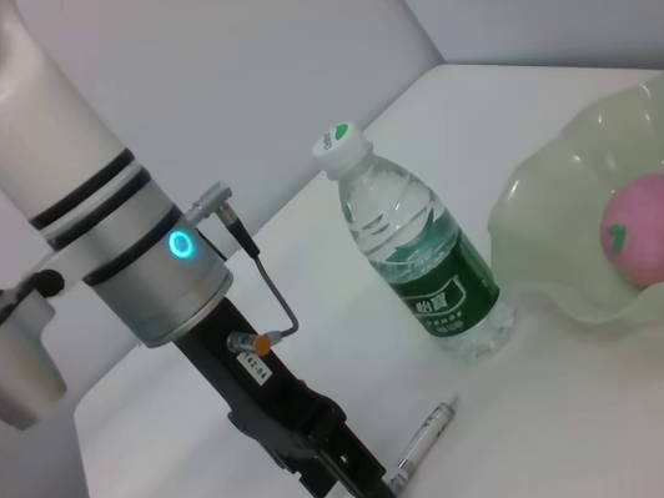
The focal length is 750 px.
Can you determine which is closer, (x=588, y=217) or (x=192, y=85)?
(x=588, y=217)

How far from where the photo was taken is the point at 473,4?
78.1 cm

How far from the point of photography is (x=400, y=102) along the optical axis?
912 millimetres

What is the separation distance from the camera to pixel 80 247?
355 millimetres

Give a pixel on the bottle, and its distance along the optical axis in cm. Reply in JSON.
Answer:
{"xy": [419, 250], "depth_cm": 45.4}

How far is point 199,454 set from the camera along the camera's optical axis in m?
0.624

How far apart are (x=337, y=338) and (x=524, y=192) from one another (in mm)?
200

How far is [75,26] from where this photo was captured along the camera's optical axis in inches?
30.37

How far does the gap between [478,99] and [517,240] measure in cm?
32.8

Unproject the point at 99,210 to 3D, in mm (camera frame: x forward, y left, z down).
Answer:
(353, 107, -18)

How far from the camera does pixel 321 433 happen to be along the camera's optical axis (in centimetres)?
39.8

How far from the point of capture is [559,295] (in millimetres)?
422

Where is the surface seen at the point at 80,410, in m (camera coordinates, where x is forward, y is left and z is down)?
(0.835, 0.274, 0.176)

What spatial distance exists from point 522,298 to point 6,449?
611 mm

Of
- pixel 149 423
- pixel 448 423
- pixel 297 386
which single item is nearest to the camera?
pixel 297 386

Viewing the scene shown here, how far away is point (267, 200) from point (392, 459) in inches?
19.00

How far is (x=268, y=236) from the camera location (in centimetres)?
86.4

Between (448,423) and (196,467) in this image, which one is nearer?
(448,423)
